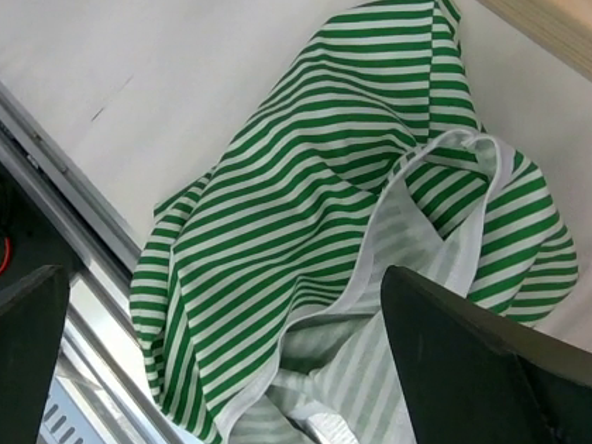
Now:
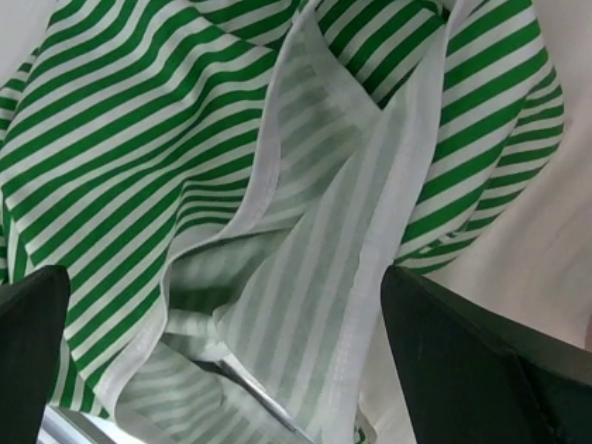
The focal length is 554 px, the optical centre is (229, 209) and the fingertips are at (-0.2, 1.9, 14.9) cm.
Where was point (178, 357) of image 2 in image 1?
[275, 409]
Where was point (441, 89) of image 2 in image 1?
[482, 232]
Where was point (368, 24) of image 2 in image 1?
[439, 184]
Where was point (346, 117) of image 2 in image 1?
[419, 243]
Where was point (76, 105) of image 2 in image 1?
[235, 214]
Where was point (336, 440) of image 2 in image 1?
out of view
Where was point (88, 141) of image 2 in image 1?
[238, 239]
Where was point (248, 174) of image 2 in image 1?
[347, 274]
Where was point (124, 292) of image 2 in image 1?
[247, 348]
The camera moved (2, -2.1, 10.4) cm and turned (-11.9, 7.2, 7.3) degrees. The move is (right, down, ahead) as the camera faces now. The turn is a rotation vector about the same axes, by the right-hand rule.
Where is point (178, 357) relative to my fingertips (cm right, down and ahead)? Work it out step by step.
In image 1: (275, 409)
Lens distortion: small
With the camera's turn undone = (275, 409) rotated by (11.9, -7.2, -7.3) degrees = (221, 283)
Disparity in y = 283 − 357 = -74 px
Pixels from centre = 283 − 209 = 74 px
Depth = (focal length × move down − pixels from centre × move ahead) / disparity = (554 × (-2.1) − 74 × 10.4) / (-74) = (-1163.4 − 769.6) / (-74) = -1933 / (-74) = 26.1 cm
Right of the camera = (x − centre x) × depth / focal length = (178 − 229) × 26.1 / 554 = -2.4 cm
Down from the camera = (y − centre y) × depth / focal length = (357 − 209) × 26.1 / 554 = 7.0 cm
From the fingertips = (right, down, depth) − fingertips = (-2.4, 7.0, 26.1) − (-0.2, 1.9, 14.9) = (-2.2, 5.1, 11.2) cm
Between the fingers? no
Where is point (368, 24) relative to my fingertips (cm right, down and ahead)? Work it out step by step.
In image 1: (439, 184)
Lens distortion: small, but there's too little parallax to triangulate reliably
Estimated depth ≈ 20.5 cm
Right of the camera = (x − centre x) × depth / focal length = (368 − 229) × 20.5 / 554 = 5.1 cm
Down from the camera = (y − centre y) × depth / focal length = (24 − 209) × 20.5 / 554 = -6.8 cm
From the fingertips = (right, down, depth) − fingertips = (5.1, -6.8, 20.5) − (-0.2, 1.9, 14.9) = (5.3, -8.7, 5.6) cm
Between the fingers? no
